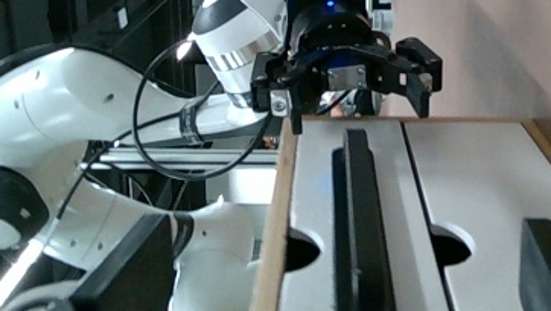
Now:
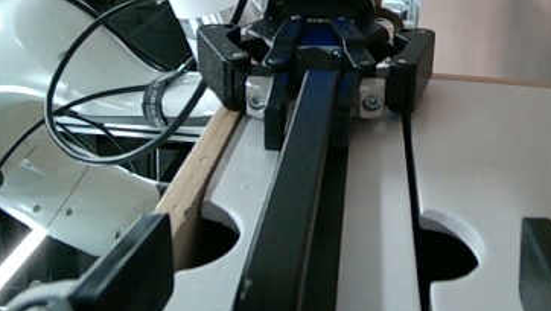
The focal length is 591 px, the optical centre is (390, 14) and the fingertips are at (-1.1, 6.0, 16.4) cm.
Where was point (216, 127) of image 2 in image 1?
[287, 154]
